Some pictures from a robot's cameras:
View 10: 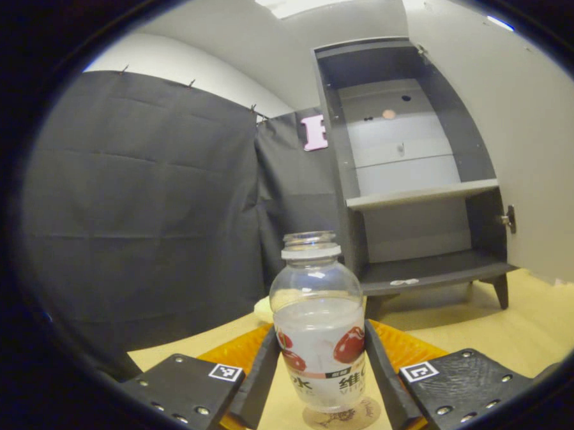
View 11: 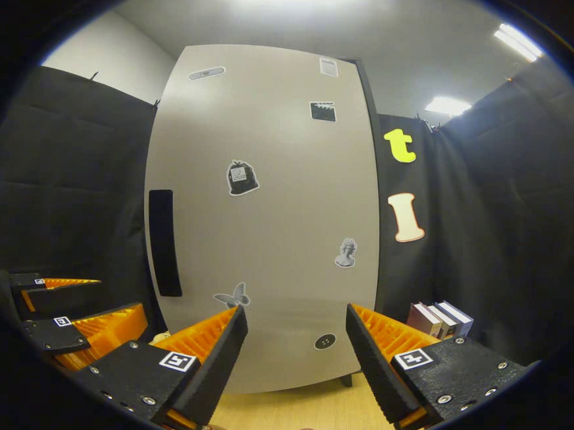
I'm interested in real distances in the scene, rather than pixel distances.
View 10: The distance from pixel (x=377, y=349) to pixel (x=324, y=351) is 0.030 m.
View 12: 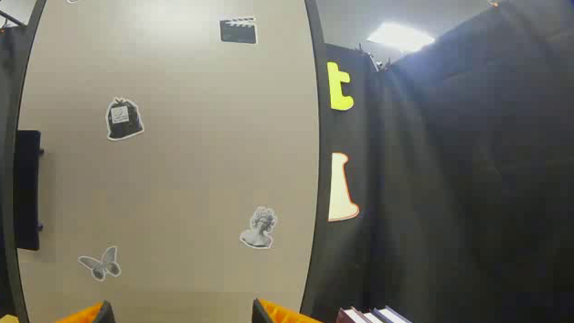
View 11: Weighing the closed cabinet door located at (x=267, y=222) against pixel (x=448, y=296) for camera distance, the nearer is the closed cabinet door located at (x=267, y=222).
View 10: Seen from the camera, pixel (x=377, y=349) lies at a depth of 0.083 m.
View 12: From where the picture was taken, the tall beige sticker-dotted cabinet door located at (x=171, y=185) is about 0.295 m away.
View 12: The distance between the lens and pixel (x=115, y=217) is 0.275 m.
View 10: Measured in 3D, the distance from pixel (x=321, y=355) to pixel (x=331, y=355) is 0.006 m.
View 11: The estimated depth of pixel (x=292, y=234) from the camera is 0.286 m.
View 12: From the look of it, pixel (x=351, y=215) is 1.156 m from the camera.
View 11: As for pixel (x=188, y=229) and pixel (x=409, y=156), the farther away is pixel (x=409, y=156).
